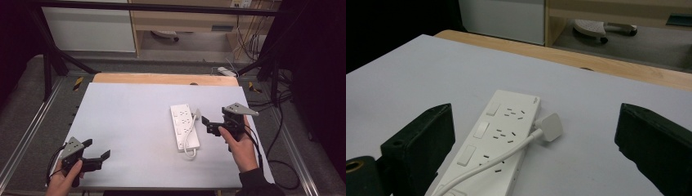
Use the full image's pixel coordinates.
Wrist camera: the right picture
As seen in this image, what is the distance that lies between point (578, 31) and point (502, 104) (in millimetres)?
1715

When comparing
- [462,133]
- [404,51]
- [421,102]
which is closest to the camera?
[462,133]

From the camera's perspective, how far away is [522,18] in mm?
1455

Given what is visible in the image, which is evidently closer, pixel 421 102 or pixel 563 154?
pixel 563 154

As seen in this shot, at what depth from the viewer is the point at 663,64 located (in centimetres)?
134.5

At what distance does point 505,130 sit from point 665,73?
0.388 m

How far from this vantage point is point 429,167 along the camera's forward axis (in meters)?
0.070

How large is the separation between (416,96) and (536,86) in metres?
0.254

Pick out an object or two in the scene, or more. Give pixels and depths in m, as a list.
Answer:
- square white plug (548, 126): 0.258 m

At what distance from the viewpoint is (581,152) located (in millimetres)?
257

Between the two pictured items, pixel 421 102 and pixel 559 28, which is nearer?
pixel 421 102

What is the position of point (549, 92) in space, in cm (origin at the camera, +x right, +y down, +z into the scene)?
(6.1, -1.0, 35.3)

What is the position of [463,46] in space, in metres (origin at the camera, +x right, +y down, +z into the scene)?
(-0.162, -0.150, 0.523)

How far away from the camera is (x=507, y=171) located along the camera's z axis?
220mm

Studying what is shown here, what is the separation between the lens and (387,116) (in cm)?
33.8

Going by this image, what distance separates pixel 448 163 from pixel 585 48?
1594 mm

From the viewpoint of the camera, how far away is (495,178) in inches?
8.46

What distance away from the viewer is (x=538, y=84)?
1.223 ft
